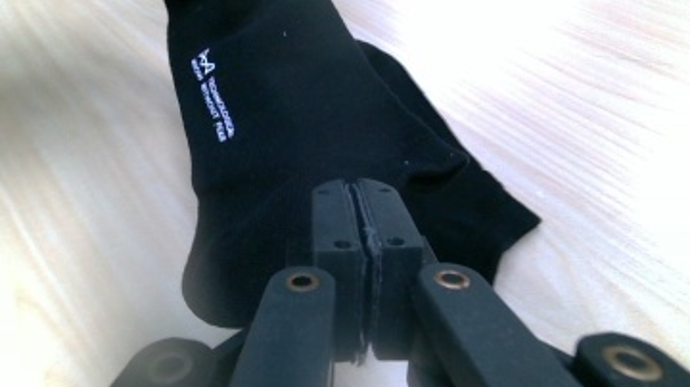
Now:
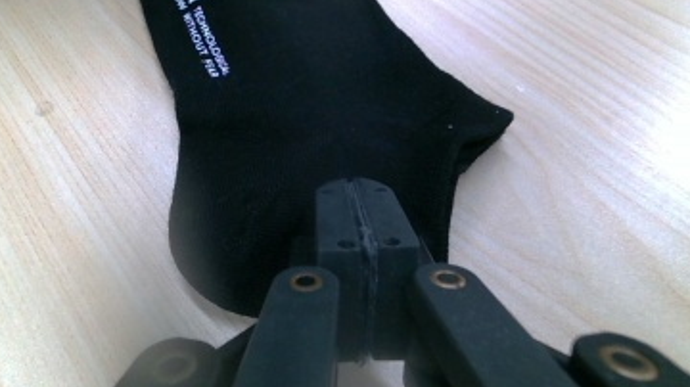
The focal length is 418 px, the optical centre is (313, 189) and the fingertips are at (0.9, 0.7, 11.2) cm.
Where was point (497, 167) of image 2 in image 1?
[529, 256]
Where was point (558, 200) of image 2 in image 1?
[578, 281]
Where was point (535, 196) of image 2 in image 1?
[561, 279]
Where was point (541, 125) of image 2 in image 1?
[560, 223]
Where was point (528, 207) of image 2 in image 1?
[555, 288]
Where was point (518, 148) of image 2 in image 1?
[544, 242]
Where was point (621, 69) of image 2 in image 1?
[619, 176]
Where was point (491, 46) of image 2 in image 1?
[516, 161]
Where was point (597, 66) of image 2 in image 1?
[599, 173]
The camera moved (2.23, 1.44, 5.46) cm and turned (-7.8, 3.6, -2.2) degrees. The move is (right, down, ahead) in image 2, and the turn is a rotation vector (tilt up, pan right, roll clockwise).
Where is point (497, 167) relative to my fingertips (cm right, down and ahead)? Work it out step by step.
Same point in image 1: (529, 256)
Lens distortion: small
Without the rotation = (529, 256) rotated by (7.8, -3.6, 2.2) degrees = (493, 205)
Disparity in y = 205 − 167 = 38 px
Pixels from centre = 205 − 189 = 16 px
Depth = (focal length × move down − pixels from centre × move ahead) / disparity = (418 × 1.44 − 16 × 5.46) / 38 = (601.92 − 87.36) / 38 = 514.56 / 38 = 13.5 cm
Right of the camera = (x − centre x) × depth / focal length = (497 − 313) × 13.5 / 418 = 5.9 cm
Down from the camera = (y − centre y) × depth / focal length = (167 − 189) × 13.5 / 418 = -0.7 cm
From the fingertips = (right, down, depth) − fingertips = (5.9, -0.7, 13.5) − (0.9, 0.7, 11.2) = (5.0, -1.4, 2.3) cm
Would closing now pinch that exact spot? no
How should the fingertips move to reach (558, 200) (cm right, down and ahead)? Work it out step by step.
Same point in image 1: (578, 281)
Lens distortion: small
Without the rotation = (578, 281) rotated by (7.8, -3.6, 2.2) degrees = (535, 229)
Disparity in y = 229 − 200 = 29 px
Pixels from centre = 229 − 189 = 40 px
Depth = (focal length × move down − pixels from centre × move ahead) / disparity = (418 × 1.44 − 40 × 5.46) / 29 = (601.92 − 218.4) / 29 = 383.52 / 29 = 13.2 cm
Right of the camera = (x − centre x) × depth / focal length = (558 − 313) × 13.2 / 418 = 7.7 cm
Down from the camera = (y − centre y) × depth / focal length = (200 − 189) × 13.2 / 418 = 0.3 cm
From the fingertips = (right, down, depth) − fingertips = (7.7, 0.3, 13.2) − (0.9, 0.7, 11.2) = (6.8, -0.4, 2.0) cm
Would closing now pinch that exact spot? no
